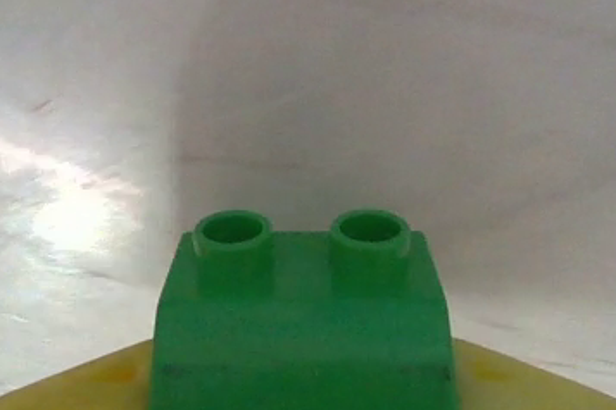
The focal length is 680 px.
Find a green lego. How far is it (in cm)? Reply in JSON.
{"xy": [302, 409], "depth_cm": 6.8}
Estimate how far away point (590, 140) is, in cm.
10.0
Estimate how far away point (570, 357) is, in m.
0.112
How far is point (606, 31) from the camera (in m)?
0.095
